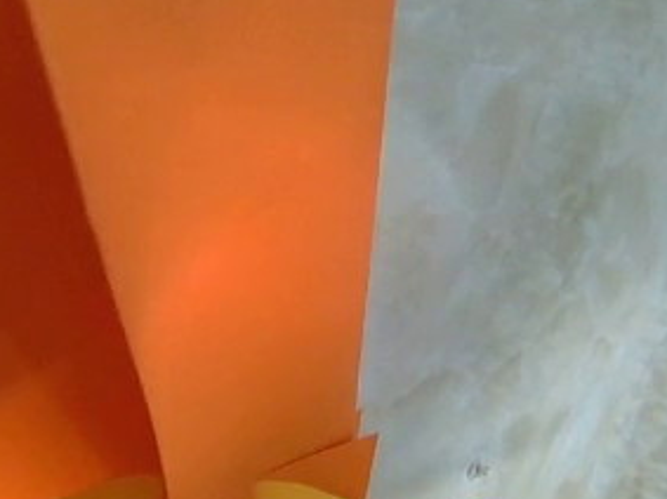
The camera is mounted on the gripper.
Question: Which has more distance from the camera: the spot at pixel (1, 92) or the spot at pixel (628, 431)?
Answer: The spot at pixel (628, 431).

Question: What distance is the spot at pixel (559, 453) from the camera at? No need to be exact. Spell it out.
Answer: Two hundred eighty-six millimetres.

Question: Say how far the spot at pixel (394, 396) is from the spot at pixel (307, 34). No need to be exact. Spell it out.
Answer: Eighty-seven millimetres.

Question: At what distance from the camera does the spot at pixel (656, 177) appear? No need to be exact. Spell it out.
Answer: Two hundred seventy-two millimetres.

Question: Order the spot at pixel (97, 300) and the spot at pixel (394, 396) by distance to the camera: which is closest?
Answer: The spot at pixel (97, 300).

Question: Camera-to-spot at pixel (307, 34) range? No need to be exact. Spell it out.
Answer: One hundred twenty-four millimetres.

